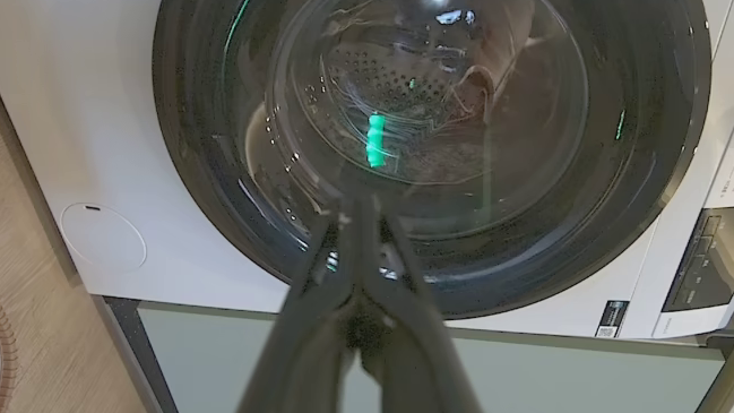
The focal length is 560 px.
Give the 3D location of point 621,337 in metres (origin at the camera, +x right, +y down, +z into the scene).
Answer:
(0.309, 0.159, 0.687)

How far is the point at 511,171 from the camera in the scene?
1.812ft

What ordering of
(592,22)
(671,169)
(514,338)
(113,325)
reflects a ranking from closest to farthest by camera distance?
1. (592,22)
2. (671,169)
3. (514,338)
4. (113,325)

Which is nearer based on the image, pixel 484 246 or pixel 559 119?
pixel 559 119

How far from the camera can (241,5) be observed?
1.476 feet

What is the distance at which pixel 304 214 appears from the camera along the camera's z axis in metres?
0.585

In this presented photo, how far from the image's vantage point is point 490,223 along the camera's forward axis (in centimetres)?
58.4

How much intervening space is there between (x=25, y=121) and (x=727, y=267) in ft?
2.574

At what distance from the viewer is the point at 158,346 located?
84.9cm

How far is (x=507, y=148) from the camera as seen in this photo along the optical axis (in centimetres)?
54.0

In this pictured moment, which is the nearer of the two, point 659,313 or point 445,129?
point 445,129

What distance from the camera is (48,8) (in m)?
0.500

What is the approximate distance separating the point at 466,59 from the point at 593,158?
0.153 meters

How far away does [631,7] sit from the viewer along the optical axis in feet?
1.330

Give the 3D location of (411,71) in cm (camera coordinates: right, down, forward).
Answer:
(4.1, -12.6, 50.6)

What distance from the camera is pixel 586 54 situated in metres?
0.454

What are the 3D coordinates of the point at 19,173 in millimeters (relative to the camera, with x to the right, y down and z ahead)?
(-415, -39, 656)

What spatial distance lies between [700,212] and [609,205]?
107 mm

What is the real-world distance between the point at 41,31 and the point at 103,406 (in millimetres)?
618

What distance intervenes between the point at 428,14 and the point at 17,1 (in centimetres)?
38.8

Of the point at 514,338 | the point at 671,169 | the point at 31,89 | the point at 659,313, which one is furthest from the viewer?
the point at 514,338

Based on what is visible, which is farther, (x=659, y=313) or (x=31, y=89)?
(x=659, y=313)

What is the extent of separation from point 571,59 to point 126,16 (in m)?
0.402
